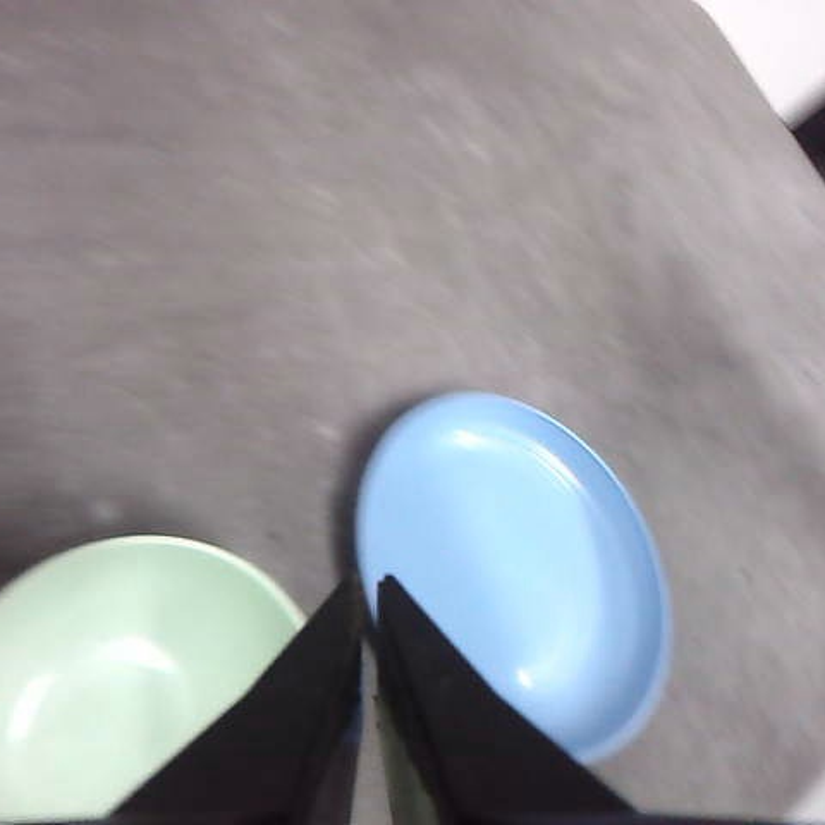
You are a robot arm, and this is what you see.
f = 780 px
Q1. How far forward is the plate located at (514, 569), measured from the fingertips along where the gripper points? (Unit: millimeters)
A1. Around 271 mm to go.

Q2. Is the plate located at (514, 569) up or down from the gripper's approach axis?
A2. Go down.

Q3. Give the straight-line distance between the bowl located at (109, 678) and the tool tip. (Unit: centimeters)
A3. 23.7 cm.

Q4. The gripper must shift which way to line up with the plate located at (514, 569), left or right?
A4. I'm going with right.

